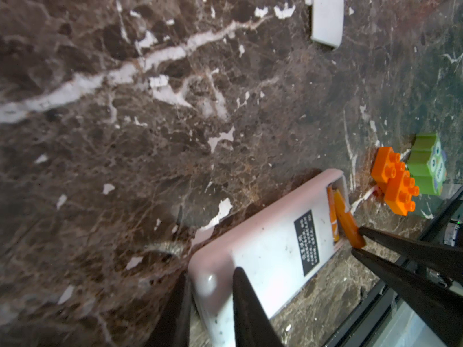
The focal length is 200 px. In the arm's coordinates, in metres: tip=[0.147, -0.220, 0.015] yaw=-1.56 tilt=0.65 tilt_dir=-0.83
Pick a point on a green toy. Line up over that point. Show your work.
Green toy: pixel (426, 164)
Going straight down, the gripper lands at: (208, 280)
Offset right in the image ≈ 0.286 m
Offset up in the image ≈ 0.046 m
Image right, in the arm's axes = (cos(yaw), sin(yaw)) = (cos(-1.56), sin(-1.56)) = (0.011, -1.000)
Image up, in the arm's axes = (-sin(yaw), cos(yaw)) = (1.000, 0.011)
Move = offset right × image right + offset up × image up = 0.286 × (0.011, -1.000) + 0.046 × (1.000, 0.011) = (0.049, -0.285) m
New position = tip + move = (0.147, -0.220) + (0.049, -0.285) = (0.196, -0.505) m
Length of the move = √(0.049² + (-0.285)²) = 0.289 m
Lined up to begin with (within 0.02 m)? 0.289 ≥ 0.02, so no
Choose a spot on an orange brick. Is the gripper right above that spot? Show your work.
Orange brick: pixel (402, 188)
Going straight down, the gripper lands at: (208, 280)
Offset right in the image ≈ 0.210 m
Offset up in the image ≈ 0.026 m
Image right, in the arm's axes = (cos(yaw), sin(yaw)) = (cos(-1.56), sin(-1.56)) = (0.011, -1.000)
Image up, in the arm's axes = (-sin(yaw), cos(yaw)) = (1.000, 0.011)
Move = offset right × image right + offset up × image up = 0.210 × (0.011, -1.000) + 0.026 × (1.000, 0.011) = (0.028, -0.210) m
New position = tip + move = (0.147, -0.220) + (0.028, -0.210) = (0.175, -0.430) m
Length of the move = √(0.028² + (-0.210)²) = 0.212 m
Lined up (within 0.02 m)? 0.212 ≥ 0.02, so no
